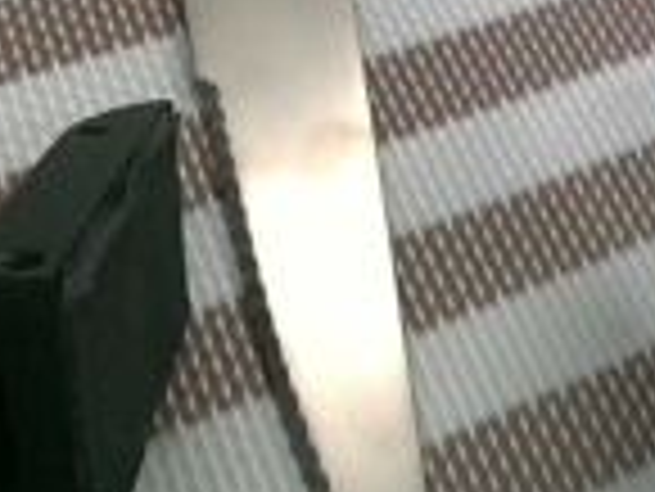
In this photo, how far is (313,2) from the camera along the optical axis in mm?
121

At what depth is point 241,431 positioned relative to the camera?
10.5cm

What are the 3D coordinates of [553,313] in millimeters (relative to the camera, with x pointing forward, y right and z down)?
(112, 26, 8)

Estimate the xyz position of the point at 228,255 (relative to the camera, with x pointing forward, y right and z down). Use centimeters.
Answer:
(11.2, -1.1, 0.1)

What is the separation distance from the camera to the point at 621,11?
127 millimetres

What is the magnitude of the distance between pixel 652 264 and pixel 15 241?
7.4 centimetres

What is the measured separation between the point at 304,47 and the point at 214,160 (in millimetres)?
18

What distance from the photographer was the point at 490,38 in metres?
0.12

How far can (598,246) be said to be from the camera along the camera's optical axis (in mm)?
116

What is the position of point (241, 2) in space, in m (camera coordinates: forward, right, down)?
(0.121, -0.010, -0.030)

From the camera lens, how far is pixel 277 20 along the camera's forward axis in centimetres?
12.0

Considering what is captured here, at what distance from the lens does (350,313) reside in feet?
0.36

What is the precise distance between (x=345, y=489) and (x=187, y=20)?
58 mm

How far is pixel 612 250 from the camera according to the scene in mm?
115

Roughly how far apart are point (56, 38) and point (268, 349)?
46mm

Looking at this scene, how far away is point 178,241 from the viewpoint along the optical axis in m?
0.10

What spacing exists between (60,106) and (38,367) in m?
0.05
